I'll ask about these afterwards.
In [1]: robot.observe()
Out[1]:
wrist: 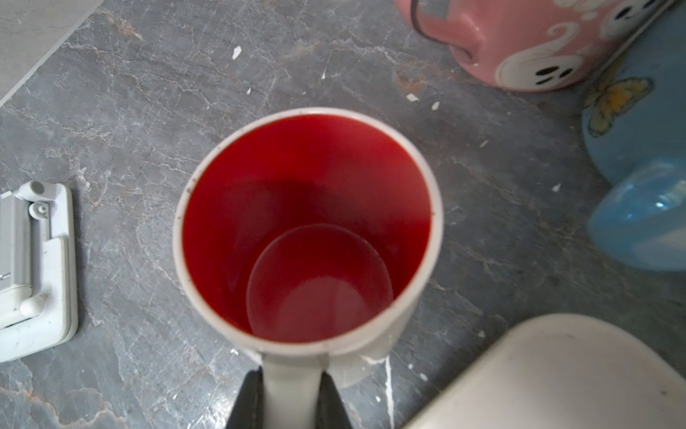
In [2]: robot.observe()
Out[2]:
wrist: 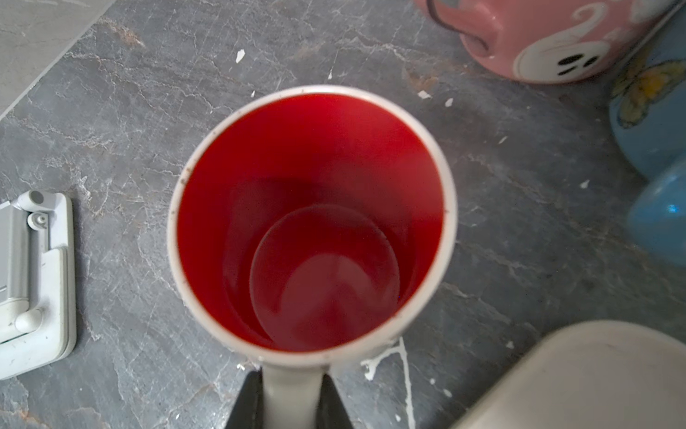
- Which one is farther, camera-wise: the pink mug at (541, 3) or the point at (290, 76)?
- the point at (290, 76)
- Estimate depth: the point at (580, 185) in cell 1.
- approximately 17.8 cm
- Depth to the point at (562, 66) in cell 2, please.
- approximately 16.2 cm
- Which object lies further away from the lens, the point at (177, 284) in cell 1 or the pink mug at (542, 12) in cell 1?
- the point at (177, 284) in cell 1
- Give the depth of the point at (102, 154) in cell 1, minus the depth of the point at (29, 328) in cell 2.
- 5.2 cm
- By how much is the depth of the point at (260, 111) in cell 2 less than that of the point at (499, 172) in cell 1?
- 8.2 cm
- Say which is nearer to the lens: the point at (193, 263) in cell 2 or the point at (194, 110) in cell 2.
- the point at (193, 263) in cell 2
